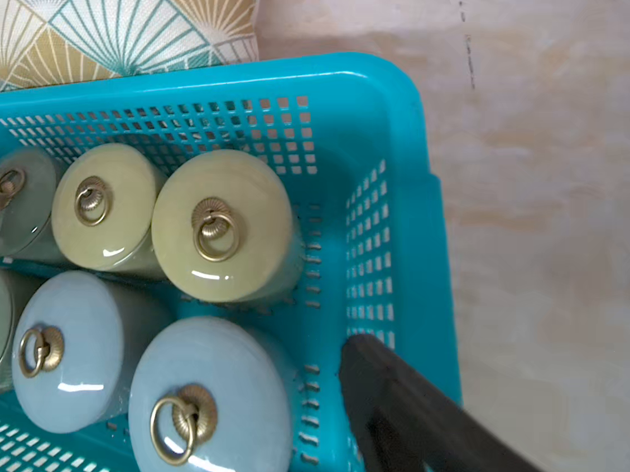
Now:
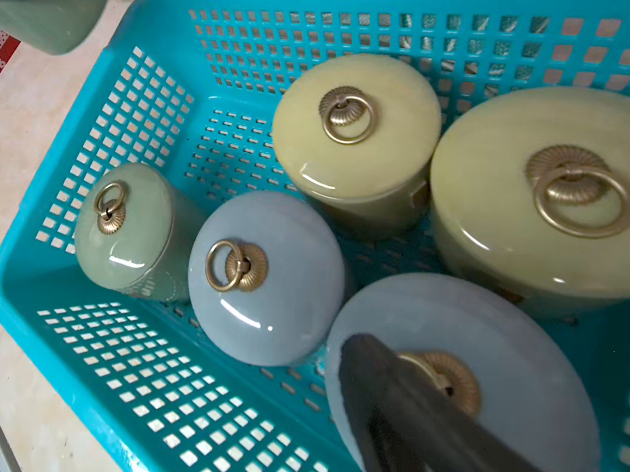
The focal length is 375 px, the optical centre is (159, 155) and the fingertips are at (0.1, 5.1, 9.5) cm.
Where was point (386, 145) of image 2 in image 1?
[118, 220]
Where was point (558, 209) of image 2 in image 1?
[210, 244]
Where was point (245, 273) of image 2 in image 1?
[46, 355]
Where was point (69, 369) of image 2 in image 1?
out of view
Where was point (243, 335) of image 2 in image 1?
[62, 408]
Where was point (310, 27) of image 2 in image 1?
[84, 122]
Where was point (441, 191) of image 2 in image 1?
[157, 247]
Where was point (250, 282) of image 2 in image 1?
[55, 360]
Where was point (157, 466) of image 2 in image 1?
out of view
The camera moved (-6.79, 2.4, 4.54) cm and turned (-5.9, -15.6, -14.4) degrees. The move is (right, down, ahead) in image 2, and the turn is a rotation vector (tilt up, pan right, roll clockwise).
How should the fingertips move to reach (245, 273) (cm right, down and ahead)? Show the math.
In image 1: (46, 355)
Lens distortion: small
Without the rotation = (46, 355) rotated by (5.9, 15.6, 14.4) degrees = (116, 280)
Shift in x = 116 − 245 = -129 px
Pixels from centre = 116 − 159 = -43 px
Depth = (focal length × move right − pixels from centre × move ahead) ÷ shift = (375 × (-6.79) − (-43) × 4.54) ÷ (-129) = (-2546.25 − (-195.22)) ÷ (-129) = -2351.03 ÷ (-129) = 18.2 cm
Right of the camera ≈ 4.2 cm
Down from the camera ≈ 5.3 cm
Offset = (right, down, depth) − fingertips = (4.2, 5.3, 18.2) − (0.1, 5.1, 9.5) = (4.1, 0.2, 8.7) cm
Would closing now pinch that exact spot? no
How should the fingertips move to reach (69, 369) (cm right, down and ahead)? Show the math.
In image 1: out of view, so can't triangulate
Estimated depth ≈ 20.5 cm
Right of the camera ≈ -5.0 cm
Down from the camera ≈ 10.9 cm
Offset = (right, down, depth) − fingertips = (-5.0, 10.9, 20.5) − (0.1, 5.1, 9.5) = (-5.1, 5.8, 11.0) cm
Would closing now pinch that exact spot? no
